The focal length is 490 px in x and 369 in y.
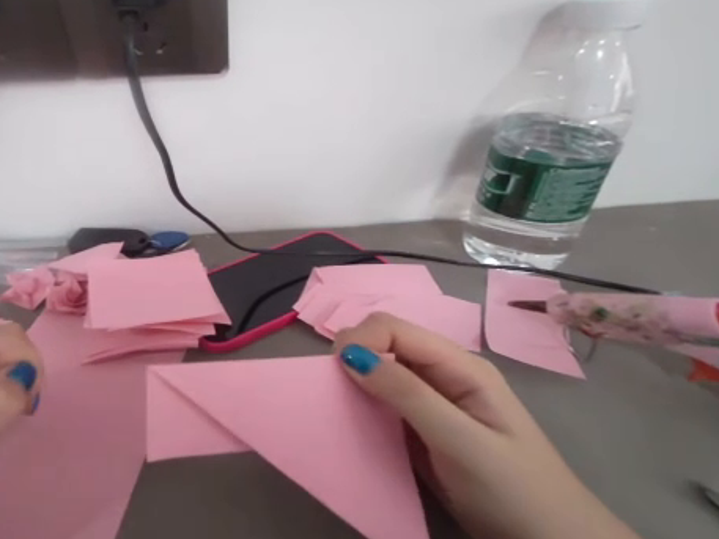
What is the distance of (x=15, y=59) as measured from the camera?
0.655ft

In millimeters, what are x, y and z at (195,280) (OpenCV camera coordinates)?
(-103, 12, 310)

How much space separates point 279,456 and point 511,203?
0.758ft

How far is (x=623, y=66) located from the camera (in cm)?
27.5

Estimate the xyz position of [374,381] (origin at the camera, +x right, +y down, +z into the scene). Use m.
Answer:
(0.003, 0.056, 0.221)

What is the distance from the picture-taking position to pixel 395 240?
1.344 ft

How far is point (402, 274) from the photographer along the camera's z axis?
0.36 meters

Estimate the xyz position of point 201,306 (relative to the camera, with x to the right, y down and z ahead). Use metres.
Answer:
(-0.092, 0.031, 0.291)

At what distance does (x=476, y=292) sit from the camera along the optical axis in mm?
362

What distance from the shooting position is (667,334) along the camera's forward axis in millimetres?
297

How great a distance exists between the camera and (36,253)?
0.34m

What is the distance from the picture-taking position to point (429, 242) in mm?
413

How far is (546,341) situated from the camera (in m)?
0.34

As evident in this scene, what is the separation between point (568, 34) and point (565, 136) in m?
0.07
